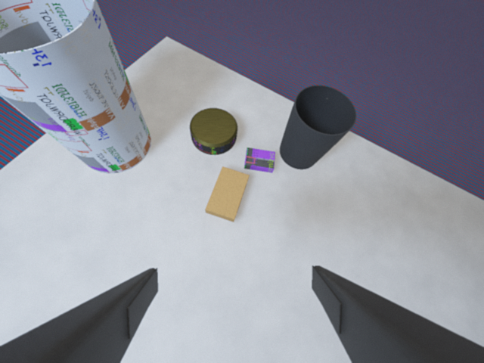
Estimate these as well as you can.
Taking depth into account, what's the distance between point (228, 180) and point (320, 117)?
19 cm

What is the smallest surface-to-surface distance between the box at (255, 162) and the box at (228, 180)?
2 cm

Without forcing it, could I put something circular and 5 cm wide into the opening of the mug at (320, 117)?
Yes

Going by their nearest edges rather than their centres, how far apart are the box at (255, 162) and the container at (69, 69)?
17 cm

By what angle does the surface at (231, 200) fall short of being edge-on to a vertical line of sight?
90 degrees

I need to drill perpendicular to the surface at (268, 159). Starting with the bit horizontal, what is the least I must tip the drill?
90 degrees

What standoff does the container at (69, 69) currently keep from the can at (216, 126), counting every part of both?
7 cm

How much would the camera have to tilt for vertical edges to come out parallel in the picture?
66 degrees

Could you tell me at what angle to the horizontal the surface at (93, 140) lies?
88 degrees

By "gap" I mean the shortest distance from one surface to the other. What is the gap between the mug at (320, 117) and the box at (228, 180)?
8 cm

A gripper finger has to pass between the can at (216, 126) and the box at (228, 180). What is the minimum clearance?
3 cm

